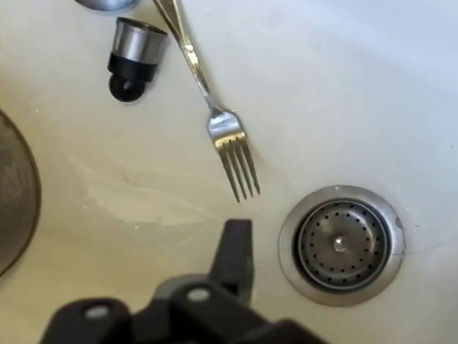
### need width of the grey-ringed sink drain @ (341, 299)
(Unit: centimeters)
11.2 cm

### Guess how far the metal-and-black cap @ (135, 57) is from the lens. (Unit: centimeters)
42.9 cm

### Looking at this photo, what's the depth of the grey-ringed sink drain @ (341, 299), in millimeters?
509 mm

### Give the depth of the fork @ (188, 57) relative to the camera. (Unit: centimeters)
45.2 cm

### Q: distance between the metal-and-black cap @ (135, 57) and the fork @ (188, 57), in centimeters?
4.3 cm

